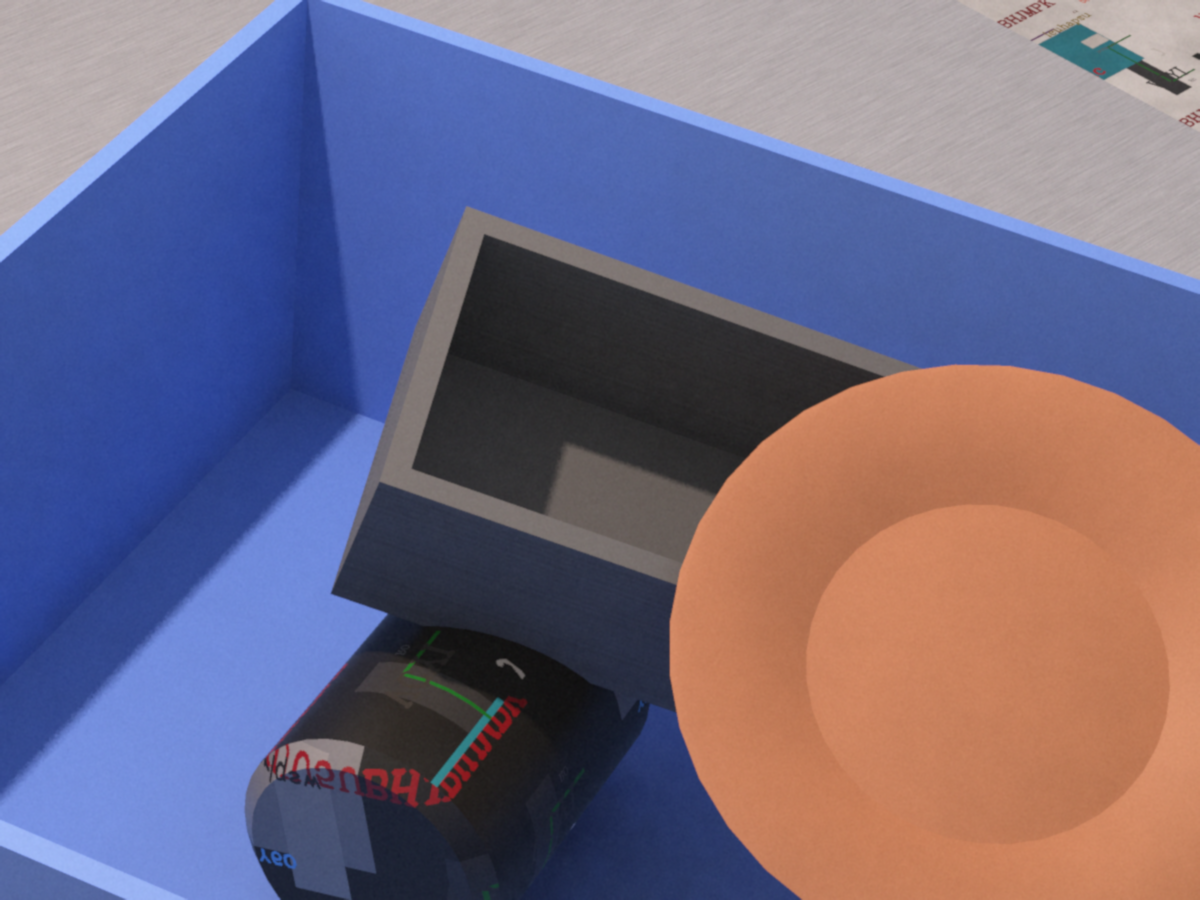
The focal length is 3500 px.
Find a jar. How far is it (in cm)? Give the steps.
Location: (434, 770)
Edge pixels: (319, 695), (547, 861)
Apparent size = √((547 - 319)² + (861 - 695)²) = 282 px
Physical size ≈ 8.4 cm
Distance from the camera = focal length × physical size / apparent size = 3500 × 8.4 / 282 = 104.3 cm
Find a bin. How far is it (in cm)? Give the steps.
Location: (573, 440)
Edge pixels: (556, 660), (690, 286)
Apparent size = √((690 - 556)² + (660 - 286)²) = 397 px
Physical size ≈ 12.1 cm
Distance from the camera = focal length × physical size / apparent size = 3500 × 12.1 / 397 = 106.7 cm
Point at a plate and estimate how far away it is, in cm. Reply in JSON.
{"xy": [953, 644], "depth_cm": 101.2}
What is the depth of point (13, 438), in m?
1.097
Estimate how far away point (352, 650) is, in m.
1.178
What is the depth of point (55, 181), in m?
1.386
